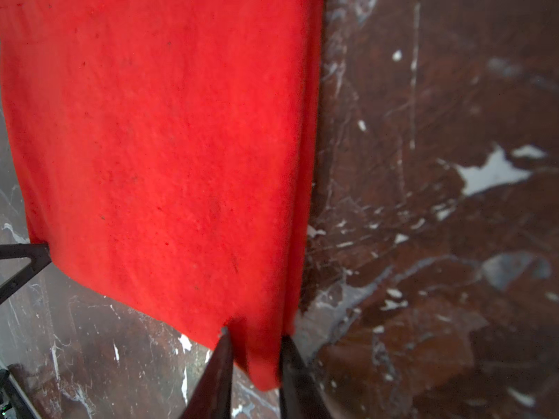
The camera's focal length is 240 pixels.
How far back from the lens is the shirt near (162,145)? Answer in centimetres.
I'd say 9.9 centimeters.

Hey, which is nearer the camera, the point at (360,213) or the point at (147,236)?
Looks like the point at (360,213).

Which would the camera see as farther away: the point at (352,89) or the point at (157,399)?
It would be the point at (157,399).

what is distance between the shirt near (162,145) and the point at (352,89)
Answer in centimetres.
It comes to 7.8 centimeters.

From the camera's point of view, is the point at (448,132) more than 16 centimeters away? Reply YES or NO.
NO

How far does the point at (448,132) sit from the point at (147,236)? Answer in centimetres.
Just about 12.4 centimeters.

